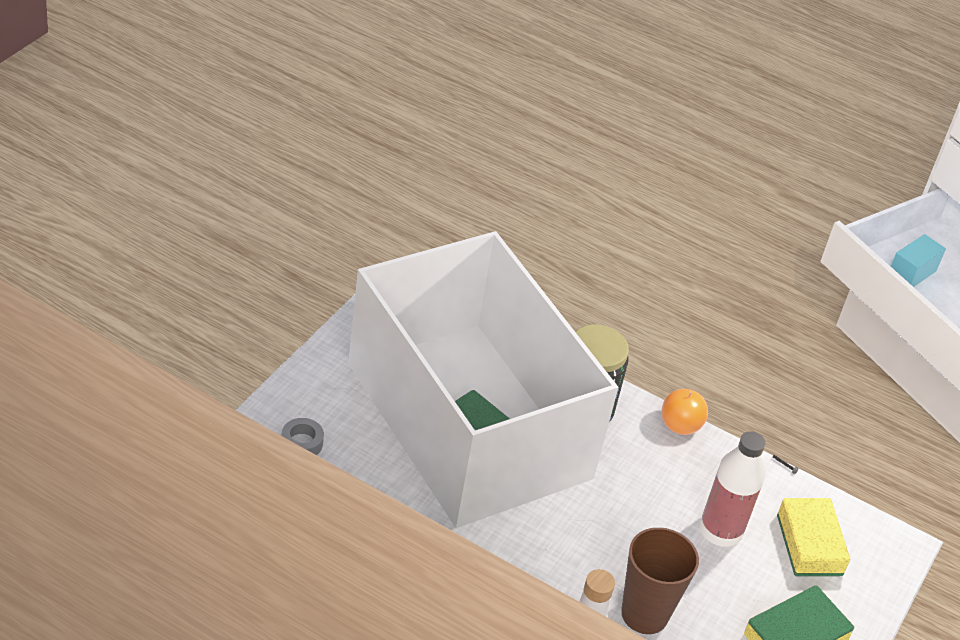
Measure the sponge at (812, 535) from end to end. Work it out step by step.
Actual size ≈ 10.2 cm
Edges: (802, 498), (824, 575)
Size in the image = √((824 - 802)² + (575 - 498)²) = 80 px
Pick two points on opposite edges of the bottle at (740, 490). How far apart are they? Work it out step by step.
Actual size ≈ 5.3 cm
Edges: (714, 481), (757, 496)
Size in the image = √((757 - 714)² + (496 - 481)²) = 46 px
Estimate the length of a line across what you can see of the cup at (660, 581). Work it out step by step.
Actual size ≈ 7.1 cm
Edges: (626, 577), (688, 585)
Size in the image = √((688 - 626)² + (585 - 577)²) = 63 px
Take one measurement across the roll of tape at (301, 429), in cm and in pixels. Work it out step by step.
Actual size ≈ 5.2 cm
Edges: (287, 422), (322, 441)
Size in the image = √((322 - 287)² + (441 - 422)²) = 40 px
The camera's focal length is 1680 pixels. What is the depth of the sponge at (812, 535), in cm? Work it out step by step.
Depth = focal length × actual size / size in the image = 1680 × 10.2 / 80 = 214.2 cm
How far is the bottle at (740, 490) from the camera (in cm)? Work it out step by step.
Depth = focal length × actual size / size in the image = 1680 × 5.3 / 46 = 193.6 cm
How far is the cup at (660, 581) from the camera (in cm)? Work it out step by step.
Depth = focal length × actual size / size in the image = 1680 × 7.1 / 63 = 189.3 cm
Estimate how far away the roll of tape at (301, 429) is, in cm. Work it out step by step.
Depth = focal length × actual size / size in the image = 1680 × 5.2 / 40 = 218.4 cm
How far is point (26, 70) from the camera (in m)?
3.624
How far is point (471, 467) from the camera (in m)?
1.970
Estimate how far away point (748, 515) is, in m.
2.047
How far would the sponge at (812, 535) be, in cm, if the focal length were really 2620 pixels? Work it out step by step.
Depth = focal length × actual size / size in the image = 2620 × 10.2 / 80 = 334.0 cm
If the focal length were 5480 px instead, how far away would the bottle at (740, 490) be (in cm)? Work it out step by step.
Depth = focal length × actual size / size in the image = 5480 × 5.3 / 46 = 631.4 cm
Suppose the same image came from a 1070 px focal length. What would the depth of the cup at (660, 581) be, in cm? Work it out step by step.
Depth = focal length × actual size / size in the image = 1070 × 7.1 / 63 = 120.6 cm
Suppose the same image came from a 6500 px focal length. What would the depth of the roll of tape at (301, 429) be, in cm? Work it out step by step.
Depth = focal length × actual size / size in the image = 6500 × 5.2 / 40 = 845.0 cm
